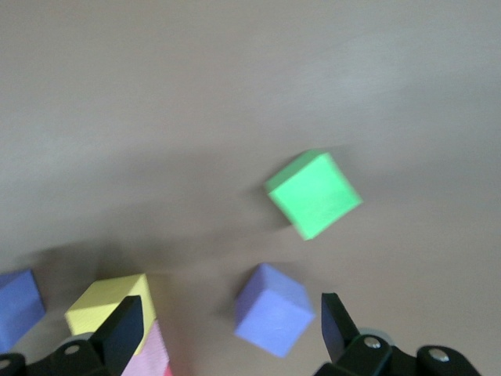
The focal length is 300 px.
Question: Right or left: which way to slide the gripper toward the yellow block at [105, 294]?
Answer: left

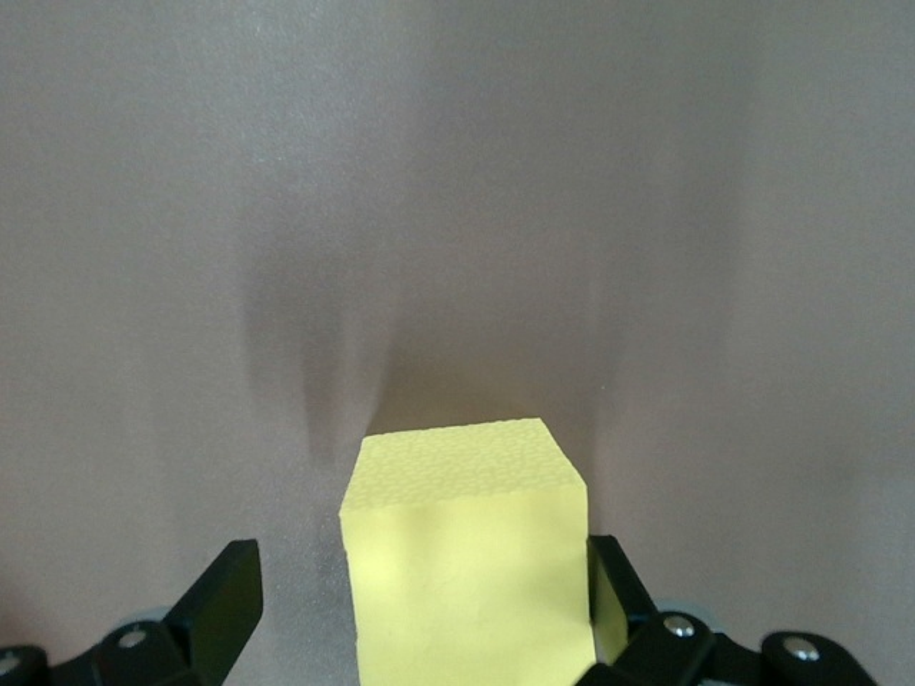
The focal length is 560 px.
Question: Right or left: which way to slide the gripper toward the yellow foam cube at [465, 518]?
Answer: right

